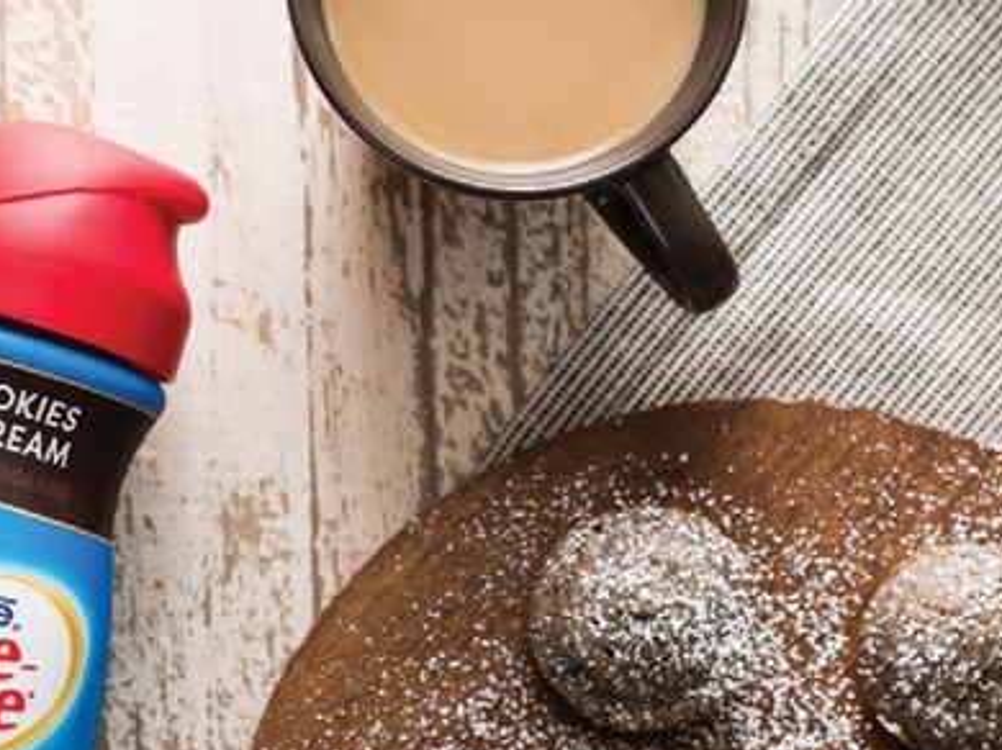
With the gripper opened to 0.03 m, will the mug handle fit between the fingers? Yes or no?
yes
